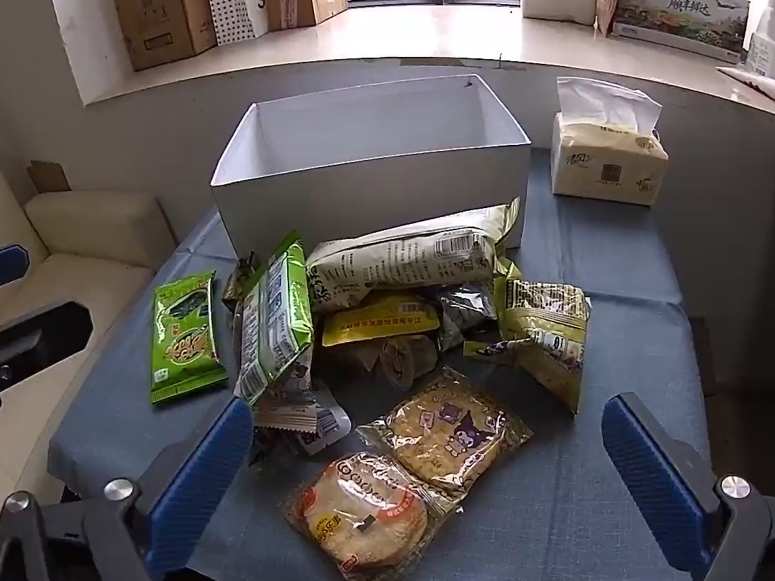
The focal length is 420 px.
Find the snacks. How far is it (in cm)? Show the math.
Position in the image: (390, 325)
Endpoints: (324, 326), (434, 310)
Span in the image = √((434 − 324)² + (326 − 310)²) = 111 px
Actual span ≈ 8.5 cm
Distance = focal length × actual span / span in the image = 420 × 8.5 / 111 = 32.2 cm
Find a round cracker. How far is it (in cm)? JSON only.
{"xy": [366, 524], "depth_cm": 22.9}
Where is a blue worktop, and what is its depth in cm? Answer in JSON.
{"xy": [603, 524], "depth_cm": 23.1}
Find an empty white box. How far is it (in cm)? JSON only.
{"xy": [363, 201], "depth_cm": 36.5}
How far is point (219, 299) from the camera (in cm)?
40.0
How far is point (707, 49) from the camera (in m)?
0.63
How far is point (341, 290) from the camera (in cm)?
31.6
